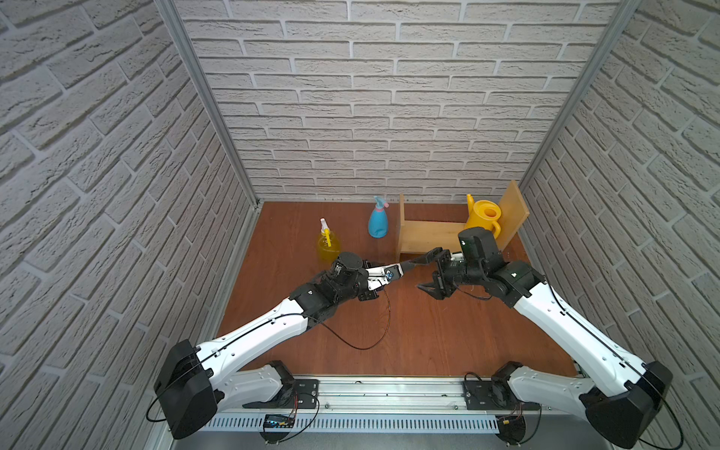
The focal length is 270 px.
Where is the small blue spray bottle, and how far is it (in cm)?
(377, 224), 105.4 cm
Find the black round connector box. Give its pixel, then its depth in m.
(510, 427), 0.711 m
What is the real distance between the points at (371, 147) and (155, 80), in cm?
66.3
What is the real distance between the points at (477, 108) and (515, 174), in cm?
37.3
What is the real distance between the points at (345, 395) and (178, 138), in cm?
87.0
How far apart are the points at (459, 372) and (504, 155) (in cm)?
81.5
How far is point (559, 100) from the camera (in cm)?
91.3
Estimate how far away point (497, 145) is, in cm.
105.0
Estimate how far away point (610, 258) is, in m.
0.760
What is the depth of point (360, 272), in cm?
57.1
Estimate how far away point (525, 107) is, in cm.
93.1
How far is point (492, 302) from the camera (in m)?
0.932
